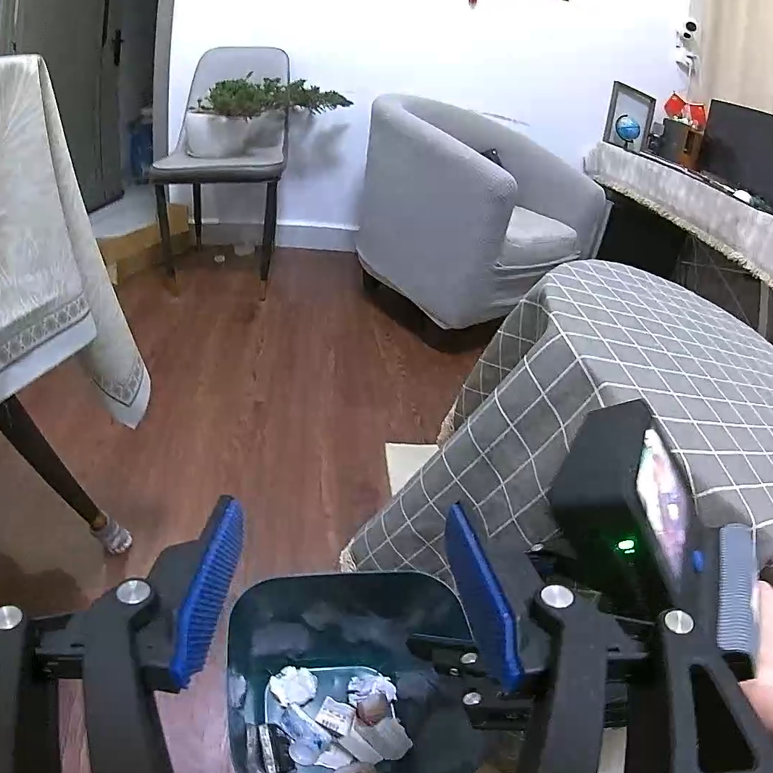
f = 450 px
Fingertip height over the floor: 57 cm
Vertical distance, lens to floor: 68 cm
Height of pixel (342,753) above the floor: 4 cm
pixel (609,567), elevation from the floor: 57 cm
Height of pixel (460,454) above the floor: 39 cm
